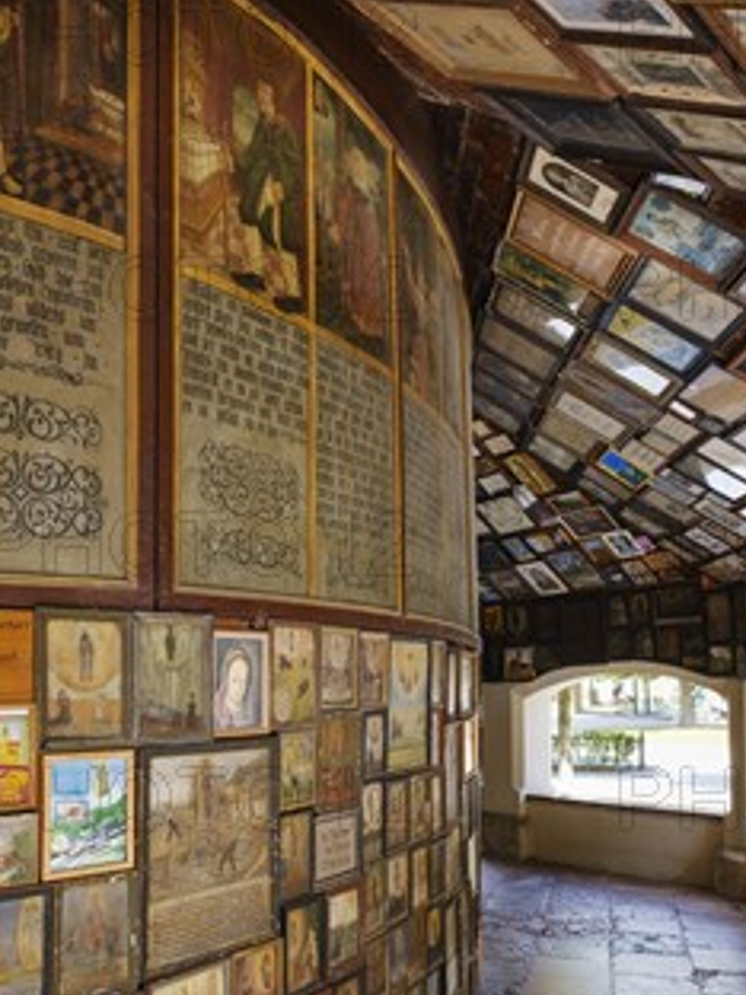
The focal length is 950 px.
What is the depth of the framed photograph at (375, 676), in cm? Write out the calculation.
Edge pixels: (375, 632), (375, 710)
True size ≈ 34.4 cm
Size in the image = 710 − 632 = 78 px
Depth = focal length × true size ÷ size in the image = 950 × 34.4 ÷ 78 = 419.0 cm
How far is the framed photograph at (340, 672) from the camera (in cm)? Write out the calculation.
Edge pixels: (338, 627), (338, 708)
True size ≈ 33.7 cm
Size in the image = 708 − 627 = 81 px
Depth = focal length × true size ÷ size in the image = 950 × 33.7 ÷ 81 = 395.2 cm
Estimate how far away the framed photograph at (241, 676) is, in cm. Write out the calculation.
Edge pixels: (242, 630), (241, 735)
True size ≈ 38.1 cm
Size in the image = √((242 − 241)² + (735 − 630)²) = 105 px
Depth = focal length × true size ÷ size in the image = 950 × 38.1 ÷ 105 = 344.7 cm
